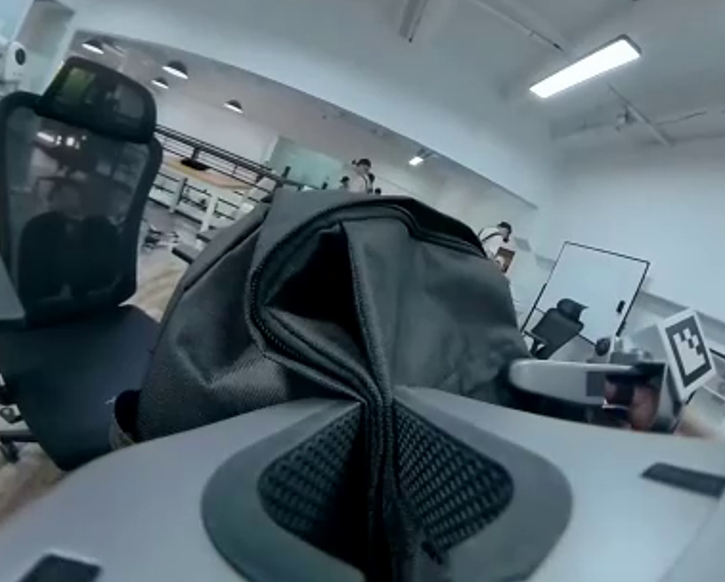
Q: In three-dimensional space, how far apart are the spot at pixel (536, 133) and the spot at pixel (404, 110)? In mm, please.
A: 1935 millimeters
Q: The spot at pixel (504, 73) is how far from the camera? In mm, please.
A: 2756 millimeters
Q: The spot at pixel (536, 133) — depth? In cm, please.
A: 327.0 centimeters
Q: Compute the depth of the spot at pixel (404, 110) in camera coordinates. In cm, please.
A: 314.1 centimeters
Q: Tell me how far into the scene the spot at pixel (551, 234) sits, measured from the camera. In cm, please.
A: 336.3 centimeters
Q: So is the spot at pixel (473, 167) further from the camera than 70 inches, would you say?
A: yes
